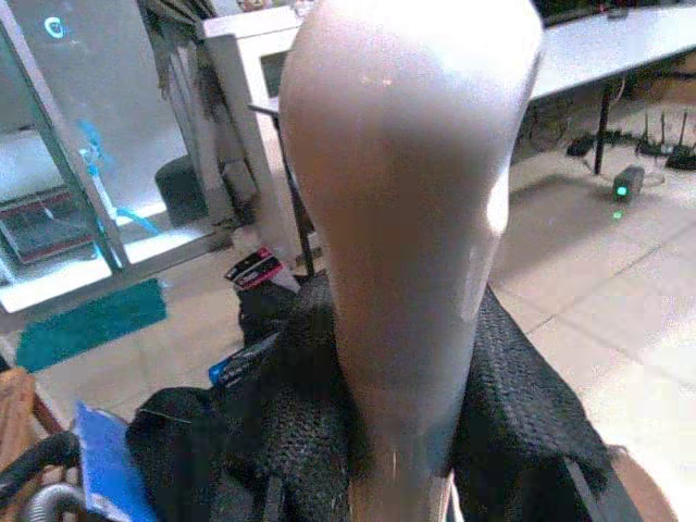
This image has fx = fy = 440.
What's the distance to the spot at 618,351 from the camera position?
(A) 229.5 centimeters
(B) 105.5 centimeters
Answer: (B)
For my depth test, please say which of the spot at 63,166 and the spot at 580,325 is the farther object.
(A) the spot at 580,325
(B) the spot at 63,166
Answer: (B)
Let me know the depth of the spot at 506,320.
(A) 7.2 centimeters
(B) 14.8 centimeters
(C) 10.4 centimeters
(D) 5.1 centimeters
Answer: (A)
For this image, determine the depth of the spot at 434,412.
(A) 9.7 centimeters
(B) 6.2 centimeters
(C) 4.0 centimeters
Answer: (B)
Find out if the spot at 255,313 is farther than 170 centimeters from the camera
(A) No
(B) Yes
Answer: (A)
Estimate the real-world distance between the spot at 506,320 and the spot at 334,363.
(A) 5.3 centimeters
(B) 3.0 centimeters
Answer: (B)
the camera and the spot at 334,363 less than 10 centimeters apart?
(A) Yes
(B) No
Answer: (A)
